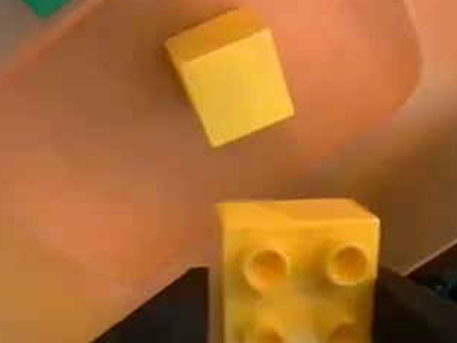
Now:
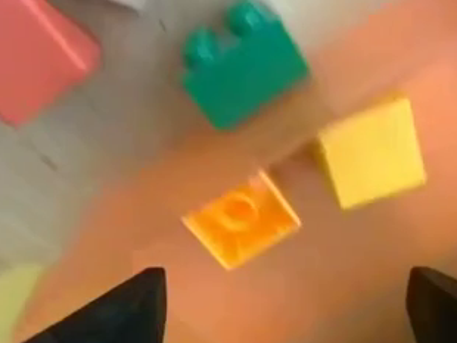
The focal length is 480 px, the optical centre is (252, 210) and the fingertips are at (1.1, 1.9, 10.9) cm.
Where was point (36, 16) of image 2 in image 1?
out of view
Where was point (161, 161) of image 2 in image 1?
out of view
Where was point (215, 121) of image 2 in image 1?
[34, 6]
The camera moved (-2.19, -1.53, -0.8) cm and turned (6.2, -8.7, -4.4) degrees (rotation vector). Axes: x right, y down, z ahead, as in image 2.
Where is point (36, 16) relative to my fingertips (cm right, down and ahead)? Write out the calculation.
Match in image 1: out of view, so can't triangulate
Depth: about 12.4 cm
Right of the camera = (x - centre x) * depth / focal length = (36 - 252) * 12.4 / 480 = -5.6 cm
Down from the camera = (y - centre y) * depth / focal length = (16 - 210) * 12.4 / 480 = -5.0 cm
From the fingertips = (right, down, depth) - fingertips = (-5.6, -5.0, 12.4) - (1.1, 1.9, 10.9) = (-6.7, -6.9, 1.5) cm
Is that point where the fingertips would close? no
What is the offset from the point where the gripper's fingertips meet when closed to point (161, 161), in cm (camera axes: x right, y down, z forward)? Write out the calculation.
Match in image 1: out of view, so can't triangulate
Depth: about 17.8 cm
Right of the camera = (x - centre x) * depth / focal length = (161 - 252) * 17.8 / 480 = -3.4 cm
Down from the camera = (y - centre y) * depth / focal length = (161 - 210) * 17.8 / 480 = -1.8 cm
From the fingertips = (right, down, depth) - fingertips = (-3.4, -1.8, 17.8) - (1.1, 1.9, 10.9) = (-4.5, -3.7, 6.9) cm
Is that point where the fingertips would close? no
